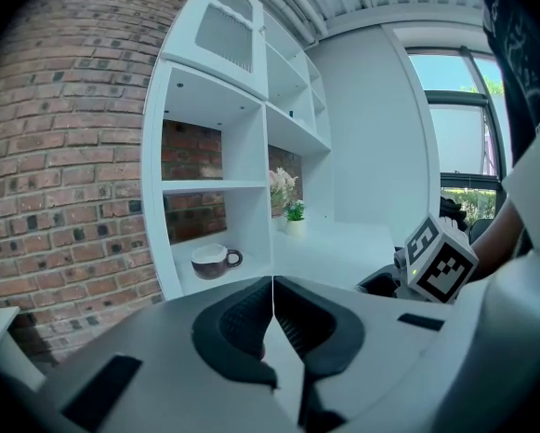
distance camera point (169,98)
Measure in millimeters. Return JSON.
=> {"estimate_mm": 238}
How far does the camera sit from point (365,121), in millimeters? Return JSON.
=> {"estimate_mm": 709}
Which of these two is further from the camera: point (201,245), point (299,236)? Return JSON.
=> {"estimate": "point (299,236)"}
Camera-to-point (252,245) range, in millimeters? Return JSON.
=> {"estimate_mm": 464}
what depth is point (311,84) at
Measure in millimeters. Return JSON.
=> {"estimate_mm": 776}
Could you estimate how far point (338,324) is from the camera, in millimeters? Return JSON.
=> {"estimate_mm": 49}
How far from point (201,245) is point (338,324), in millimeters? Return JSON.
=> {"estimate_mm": 511}
